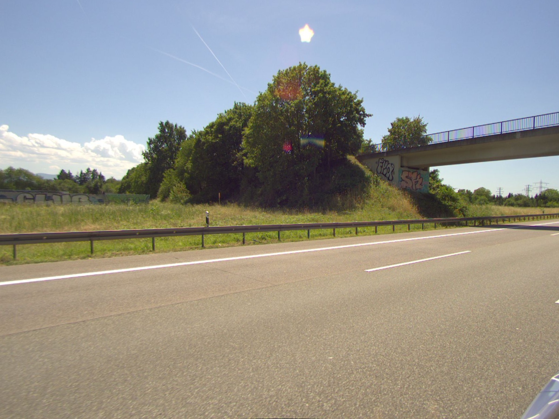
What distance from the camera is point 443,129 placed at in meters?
33.3

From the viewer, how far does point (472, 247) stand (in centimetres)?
1282

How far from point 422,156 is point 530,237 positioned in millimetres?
25068

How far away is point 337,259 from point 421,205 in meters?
28.0

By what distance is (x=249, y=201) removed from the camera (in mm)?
45817

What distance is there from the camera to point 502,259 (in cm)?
989

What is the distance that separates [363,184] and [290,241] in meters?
22.6

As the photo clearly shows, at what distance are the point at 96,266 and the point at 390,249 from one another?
908 centimetres

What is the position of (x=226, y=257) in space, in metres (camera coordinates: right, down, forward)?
(-1.65, 1.44, 10.79)

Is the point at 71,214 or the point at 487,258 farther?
the point at 71,214

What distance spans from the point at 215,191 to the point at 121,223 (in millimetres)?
37765

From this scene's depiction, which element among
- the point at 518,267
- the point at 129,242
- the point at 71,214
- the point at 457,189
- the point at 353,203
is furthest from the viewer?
the point at 457,189

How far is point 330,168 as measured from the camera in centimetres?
4192

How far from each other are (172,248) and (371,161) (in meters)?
33.0

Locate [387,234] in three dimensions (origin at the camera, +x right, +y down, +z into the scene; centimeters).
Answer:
(595, 133, 1906)

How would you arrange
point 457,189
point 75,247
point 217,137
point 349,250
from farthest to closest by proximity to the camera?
point 217,137 > point 457,189 > point 75,247 > point 349,250

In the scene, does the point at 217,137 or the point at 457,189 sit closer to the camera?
the point at 457,189

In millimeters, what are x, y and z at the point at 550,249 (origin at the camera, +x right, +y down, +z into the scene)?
(9544, 1346, 12095)

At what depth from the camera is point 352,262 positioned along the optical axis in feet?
30.9

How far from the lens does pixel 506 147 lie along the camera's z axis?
1198 inches

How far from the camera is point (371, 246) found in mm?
13045

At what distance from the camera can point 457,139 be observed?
31991mm
